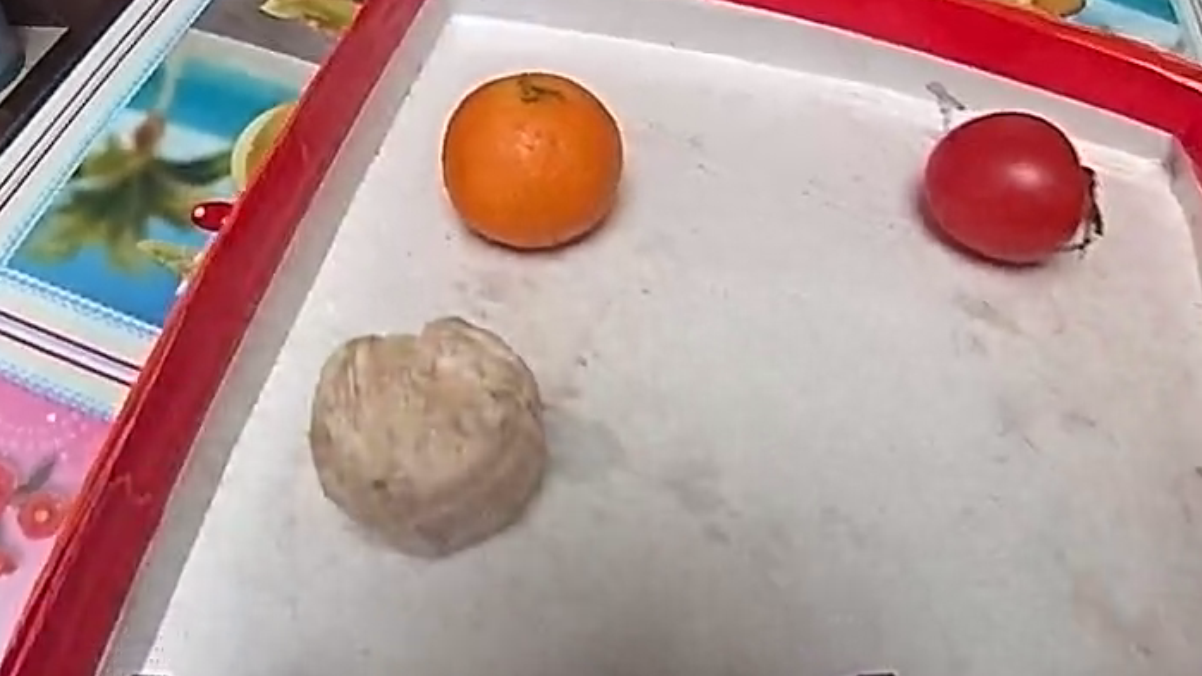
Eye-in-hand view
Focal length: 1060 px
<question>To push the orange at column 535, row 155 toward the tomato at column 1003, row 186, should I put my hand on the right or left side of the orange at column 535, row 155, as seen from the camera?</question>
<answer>Left.</answer>
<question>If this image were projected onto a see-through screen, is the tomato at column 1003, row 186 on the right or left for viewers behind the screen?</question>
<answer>Left.</answer>
